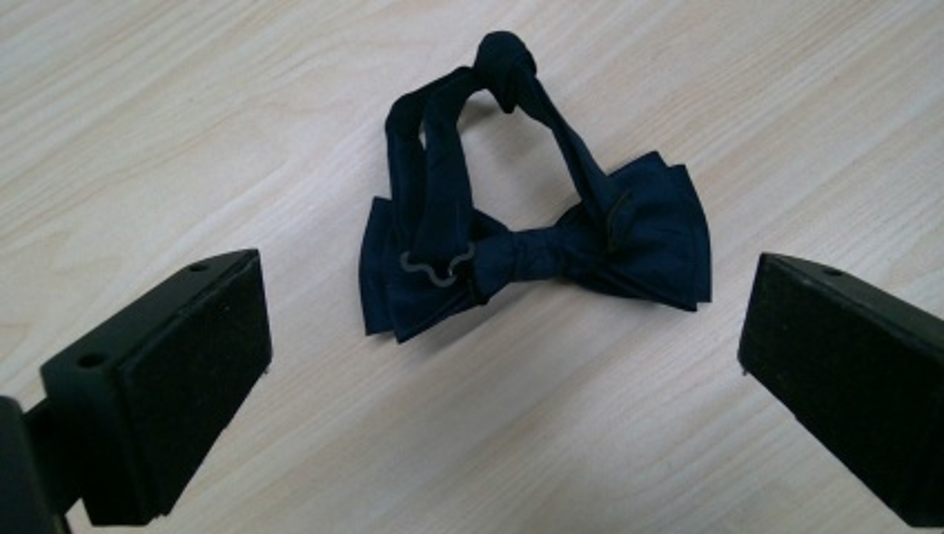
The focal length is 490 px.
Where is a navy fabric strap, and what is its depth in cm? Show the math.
Pixel: (624, 243)
Opposite edges: (510, 34), (536, 280)
Apparent span = √((536 - 510)² + (280 - 34)²) = 247 px
Physical span ≈ 7.7 cm
Distance = focal length · physical span / apparent span = 490 · 7.7 / 247 = 15.3 cm
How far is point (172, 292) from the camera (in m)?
0.075
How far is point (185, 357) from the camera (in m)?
0.068
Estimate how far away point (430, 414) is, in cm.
16.5
